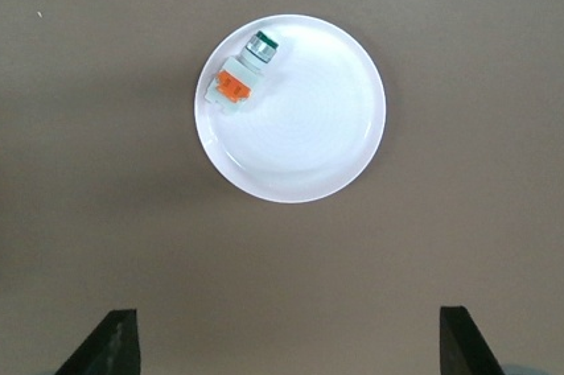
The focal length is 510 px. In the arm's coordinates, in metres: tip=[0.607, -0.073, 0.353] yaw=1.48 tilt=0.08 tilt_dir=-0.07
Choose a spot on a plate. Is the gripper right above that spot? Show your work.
Plate: at (307, 132)
Going straight down, the gripper lands at: (307, 123)
Gap right in the image ~ 0.000 m
Gap up in the image ~ -0.009 m
Image right, in the arm's axes = (cos(yaw), sin(yaw)) = (cos(1.48), sin(1.48)) = (0.091, 0.996)
Image up, in the arm's axes = (-sin(yaw), cos(yaw)) = (-0.996, 0.091)
Move = gap right * image right + gap up * image up = 0.000 * (0.091, 0.996) + (-0.009) * (-0.996, 0.091) = (0.009, -0.001) m
Target = tip + move = (0.607, -0.073) + (0.009, -0.001) = (0.616, -0.074) m
Distance to move = sqrt(0.009**2 + (-0.001)**2) = 0.009 m
Lined up (within 0.02 m)? 0.009 < 0.02, so yes
